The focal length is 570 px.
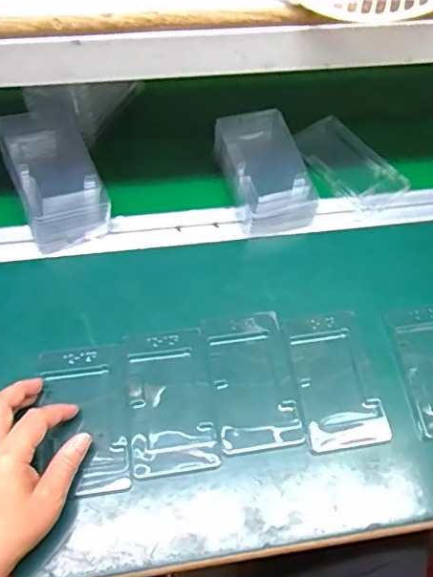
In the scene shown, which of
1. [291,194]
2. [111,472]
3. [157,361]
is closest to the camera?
[111,472]

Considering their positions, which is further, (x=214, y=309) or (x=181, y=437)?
(x=214, y=309)

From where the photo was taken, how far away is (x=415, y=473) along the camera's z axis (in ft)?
1.573

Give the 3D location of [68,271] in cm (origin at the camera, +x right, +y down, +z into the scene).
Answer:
(-14.6, -1.6, 56.5)

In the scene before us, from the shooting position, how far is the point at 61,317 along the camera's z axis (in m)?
0.531

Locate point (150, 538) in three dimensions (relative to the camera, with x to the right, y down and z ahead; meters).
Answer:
(-0.052, 0.197, 0.444)

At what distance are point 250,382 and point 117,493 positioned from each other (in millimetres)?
147

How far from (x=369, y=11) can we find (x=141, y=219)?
297mm

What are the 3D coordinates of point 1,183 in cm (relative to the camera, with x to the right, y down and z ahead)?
(-24.1, -11.7, 64.7)

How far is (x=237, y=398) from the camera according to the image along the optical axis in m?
0.502

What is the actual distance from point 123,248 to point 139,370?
0.144 metres

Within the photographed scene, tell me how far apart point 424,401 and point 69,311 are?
13.33 inches

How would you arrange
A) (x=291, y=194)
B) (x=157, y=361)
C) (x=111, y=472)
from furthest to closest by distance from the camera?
(x=291, y=194) > (x=157, y=361) > (x=111, y=472)

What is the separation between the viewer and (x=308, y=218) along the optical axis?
0.592 m

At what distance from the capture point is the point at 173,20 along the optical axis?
0.410m

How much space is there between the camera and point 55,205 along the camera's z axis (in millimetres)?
544

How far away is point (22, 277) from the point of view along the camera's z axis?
1.826 ft

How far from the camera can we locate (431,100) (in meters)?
1.014

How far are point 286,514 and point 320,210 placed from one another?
316 mm

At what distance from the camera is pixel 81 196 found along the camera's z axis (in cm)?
55.8

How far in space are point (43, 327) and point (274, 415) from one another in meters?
0.226

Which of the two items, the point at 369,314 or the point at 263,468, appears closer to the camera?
the point at 263,468
